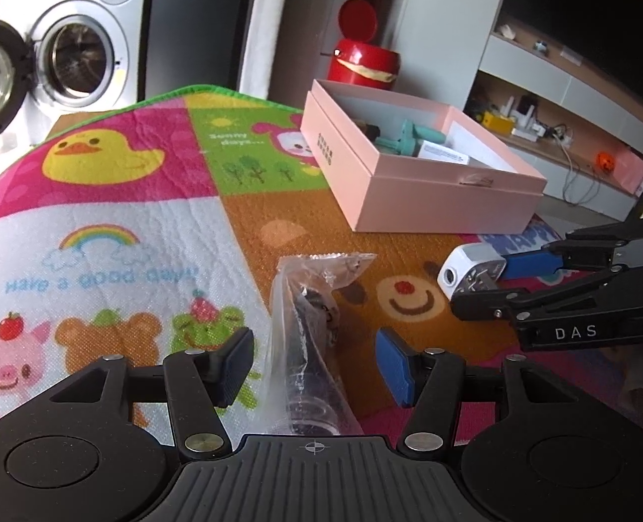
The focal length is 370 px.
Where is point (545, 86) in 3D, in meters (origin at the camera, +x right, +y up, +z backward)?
(1.205, 0.912, -1.570)

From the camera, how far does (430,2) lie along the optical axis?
1.324 meters

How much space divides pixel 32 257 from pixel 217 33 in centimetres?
114.6

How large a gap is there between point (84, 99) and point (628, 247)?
1570 millimetres

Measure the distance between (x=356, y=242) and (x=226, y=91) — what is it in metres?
0.313

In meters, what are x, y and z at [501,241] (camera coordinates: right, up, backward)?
(0.178, 0.018, -0.337)

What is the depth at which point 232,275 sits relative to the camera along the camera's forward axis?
9.00 inches

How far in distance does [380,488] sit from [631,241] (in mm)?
227

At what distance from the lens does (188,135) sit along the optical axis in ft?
1.197

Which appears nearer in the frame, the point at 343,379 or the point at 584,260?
the point at 343,379

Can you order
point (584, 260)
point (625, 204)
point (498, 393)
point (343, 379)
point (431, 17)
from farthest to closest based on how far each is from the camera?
point (625, 204), point (431, 17), point (584, 260), point (343, 379), point (498, 393)

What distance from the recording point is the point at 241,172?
324 mm

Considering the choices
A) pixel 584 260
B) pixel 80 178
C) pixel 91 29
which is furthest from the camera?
pixel 91 29

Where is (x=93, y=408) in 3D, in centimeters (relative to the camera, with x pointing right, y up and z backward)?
(-4.7, -3.2, -6.3)

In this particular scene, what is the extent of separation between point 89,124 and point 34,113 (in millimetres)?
1277

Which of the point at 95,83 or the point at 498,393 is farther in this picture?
the point at 95,83

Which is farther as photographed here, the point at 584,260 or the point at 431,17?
the point at 431,17

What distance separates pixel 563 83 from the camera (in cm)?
154.6

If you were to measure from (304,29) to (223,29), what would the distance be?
0.365m

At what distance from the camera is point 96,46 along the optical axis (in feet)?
3.391

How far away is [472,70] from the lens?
4.998 ft

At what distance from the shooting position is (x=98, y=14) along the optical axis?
0.913 meters

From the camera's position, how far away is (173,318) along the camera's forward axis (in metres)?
0.191
